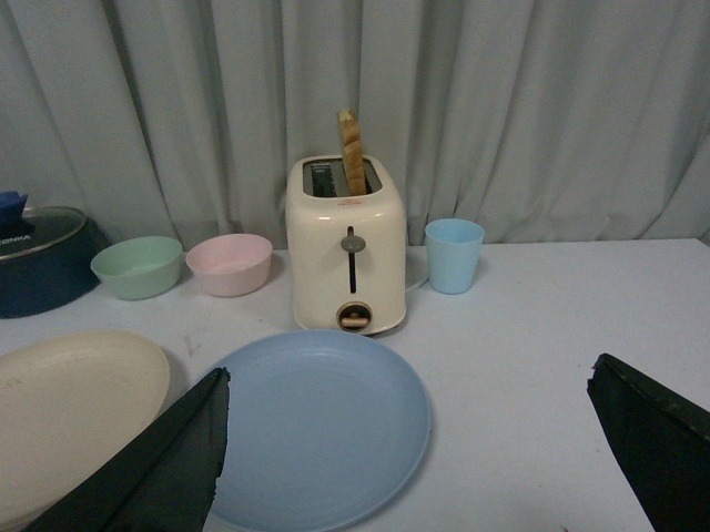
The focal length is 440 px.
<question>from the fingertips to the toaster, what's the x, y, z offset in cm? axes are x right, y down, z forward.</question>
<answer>(-1.6, -5.4, 33.0)</answer>
